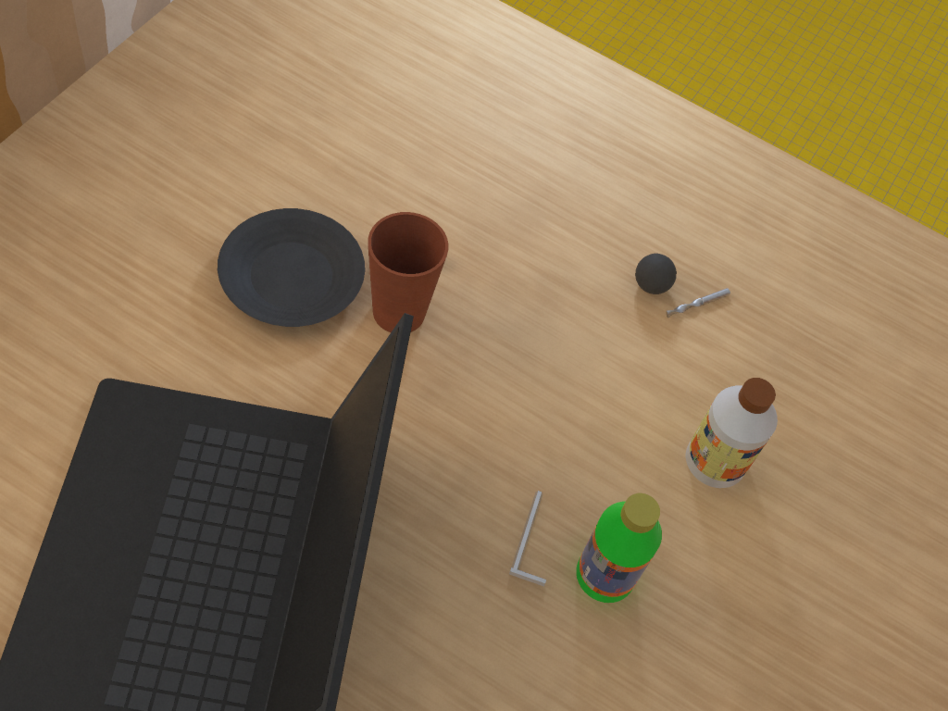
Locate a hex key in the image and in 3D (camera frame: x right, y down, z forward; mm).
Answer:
(524, 542), at (46, 171, 1124)

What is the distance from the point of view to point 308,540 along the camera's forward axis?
3.501ft

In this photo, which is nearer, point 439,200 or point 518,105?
point 439,200

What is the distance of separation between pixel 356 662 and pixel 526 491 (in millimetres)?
227

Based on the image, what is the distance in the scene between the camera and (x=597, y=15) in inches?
95.71

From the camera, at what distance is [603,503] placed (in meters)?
1.163

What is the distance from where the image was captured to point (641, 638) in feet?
3.598

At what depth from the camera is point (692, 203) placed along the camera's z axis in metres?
1.377

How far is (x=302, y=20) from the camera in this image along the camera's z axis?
1.451m

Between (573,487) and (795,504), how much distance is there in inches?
8.56

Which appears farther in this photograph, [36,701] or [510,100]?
[510,100]

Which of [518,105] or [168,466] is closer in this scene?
[168,466]

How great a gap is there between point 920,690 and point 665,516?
271mm

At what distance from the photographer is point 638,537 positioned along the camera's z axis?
1.018m

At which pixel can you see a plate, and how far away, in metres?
(291, 267), 1.257 metres

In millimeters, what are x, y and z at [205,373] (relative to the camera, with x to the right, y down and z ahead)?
(-258, 17, 1183)

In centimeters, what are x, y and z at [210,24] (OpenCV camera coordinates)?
(-30.5, -38.3, 142.9)

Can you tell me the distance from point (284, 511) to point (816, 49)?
1767 mm

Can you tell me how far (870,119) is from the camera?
237.2 cm
